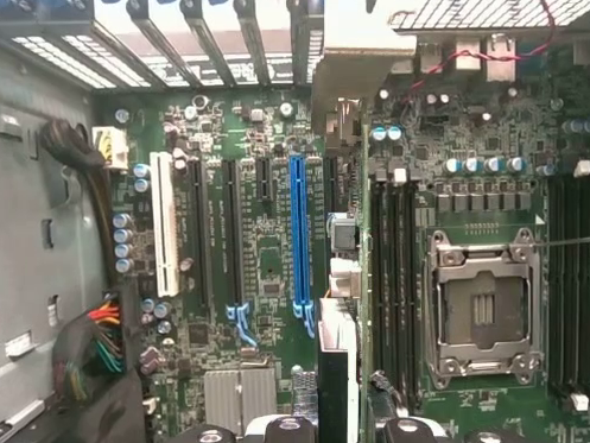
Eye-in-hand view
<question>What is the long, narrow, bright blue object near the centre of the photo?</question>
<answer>An expansion slot</answer>
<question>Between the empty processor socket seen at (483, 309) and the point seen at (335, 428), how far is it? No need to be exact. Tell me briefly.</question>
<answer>About 21 cm.</answer>
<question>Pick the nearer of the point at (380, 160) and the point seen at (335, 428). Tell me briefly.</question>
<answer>The point seen at (335, 428) is in front.</answer>
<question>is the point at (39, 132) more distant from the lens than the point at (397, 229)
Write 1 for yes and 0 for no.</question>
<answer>0</answer>
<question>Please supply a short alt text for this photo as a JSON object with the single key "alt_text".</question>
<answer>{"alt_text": "Interior of an open desktop computer viewed from a robot or hand-held gripper"}</answer>
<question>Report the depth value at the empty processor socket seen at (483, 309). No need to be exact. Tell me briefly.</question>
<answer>29 cm, roughly.</answer>
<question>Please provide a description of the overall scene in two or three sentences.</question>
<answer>The photo looks into an open computer case with a green circuit board inside. Several long slots stand on the left and centre, while a square metal-framed socket sits between rows of dark slots on the right. Bundled cables run along the left side, and dark gripper parts appear along the bottom edge.</answer>
